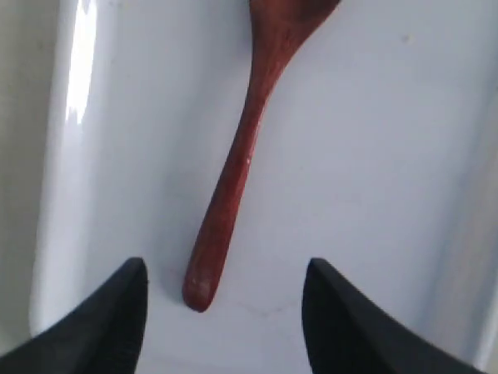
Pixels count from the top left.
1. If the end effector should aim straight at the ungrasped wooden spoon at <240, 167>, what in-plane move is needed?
right: 0.5 cm / up: 1.7 cm
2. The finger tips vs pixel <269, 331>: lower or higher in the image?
higher
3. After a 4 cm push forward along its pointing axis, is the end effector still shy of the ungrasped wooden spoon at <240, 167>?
yes
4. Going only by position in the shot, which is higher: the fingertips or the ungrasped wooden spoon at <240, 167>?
the ungrasped wooden spoon at <240, 167>
